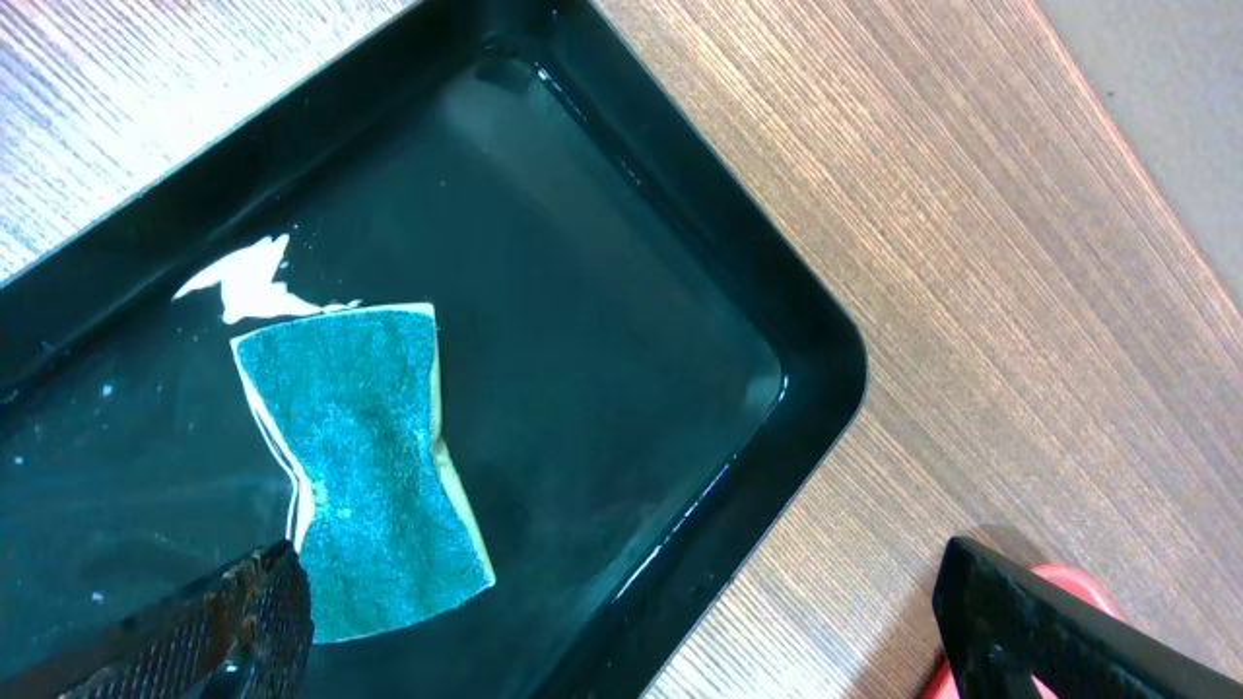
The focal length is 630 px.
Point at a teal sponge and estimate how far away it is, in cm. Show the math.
Location: (369, 466)
Endpoints: (330, 316), (400, 629)
Size in pixels = √((400 - 330)² + (629 - 316)²) = 321 px
Actual size ≈ 8.6 cm
Distance from the camera = focal length × actual size / size in pixels = 630 × 8.6 / 321 = 16.9 cm
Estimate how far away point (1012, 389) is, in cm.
30.3
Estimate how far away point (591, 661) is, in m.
0.206
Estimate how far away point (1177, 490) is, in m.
0.340
